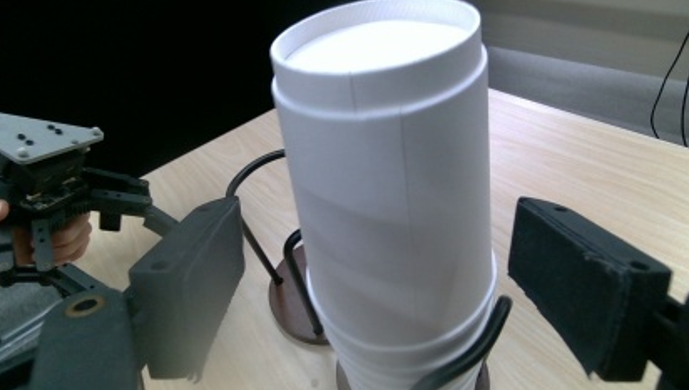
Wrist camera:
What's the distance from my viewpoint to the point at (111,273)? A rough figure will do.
40 centimetres
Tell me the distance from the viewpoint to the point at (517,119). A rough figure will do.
48 centimetres
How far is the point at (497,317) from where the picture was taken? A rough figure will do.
16 centimetres
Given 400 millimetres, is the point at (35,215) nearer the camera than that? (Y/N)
Y
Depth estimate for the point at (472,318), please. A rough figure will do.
14 centimetres
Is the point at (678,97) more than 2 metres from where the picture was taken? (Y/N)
N
